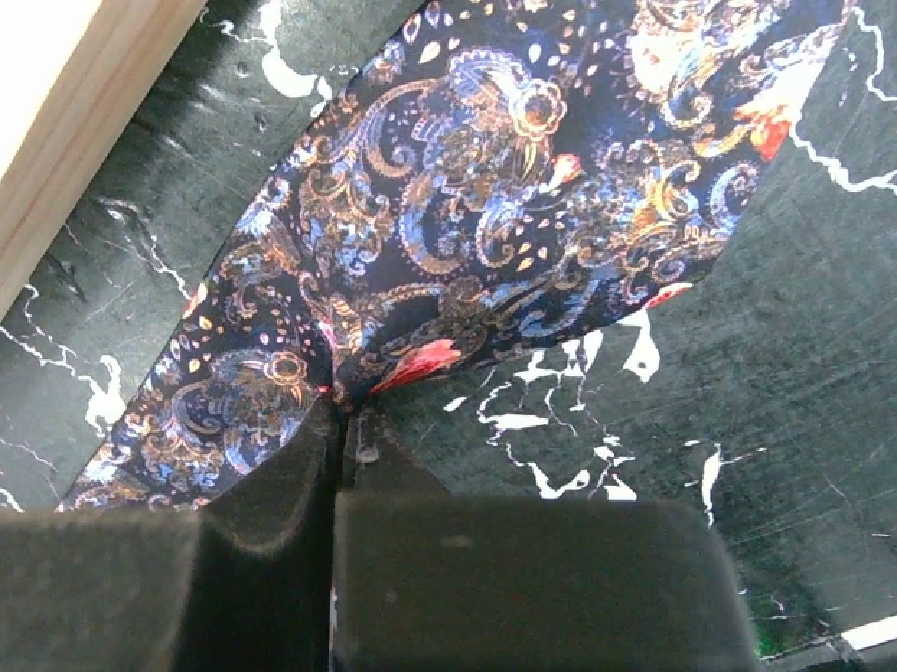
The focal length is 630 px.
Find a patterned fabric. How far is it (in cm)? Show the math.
Pixel: (508, 192)
Edge pixels: (378, 55), (511, 357)
Apparent size = √((511 - 378)² + (357 - 55)²) = 330 px
Actual size ≈ 6.5 cm
Depth = focal length · actual size / apparent size = 630 · 6.5 / 330 = 12.4 cm
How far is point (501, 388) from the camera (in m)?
0.15
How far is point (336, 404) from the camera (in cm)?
13.2
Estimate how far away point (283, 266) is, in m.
0.12
